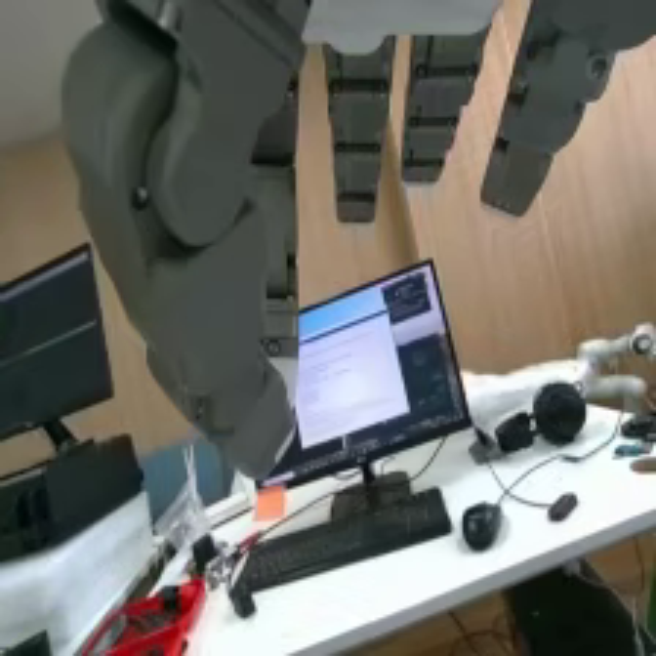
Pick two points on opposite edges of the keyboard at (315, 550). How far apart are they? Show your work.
Physical span ≈ 42.6 cm
Opposite edges: (241, 574), (445, 510)
Span in pixels = √((445 - 241)² + (574 - 510)²) = 214 px
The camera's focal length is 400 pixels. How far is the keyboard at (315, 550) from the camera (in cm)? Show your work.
Distance = focal length · physical span / span in pixels = 400 · 42.6 / 214 = 79.6 cm
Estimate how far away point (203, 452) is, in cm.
245.6
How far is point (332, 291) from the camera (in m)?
2.715
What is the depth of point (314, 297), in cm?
271.2
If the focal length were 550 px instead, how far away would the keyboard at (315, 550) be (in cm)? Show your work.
Distance = focal length · physical span / span in pixels = 550 · 42.6 / 214 = 109.5 cm
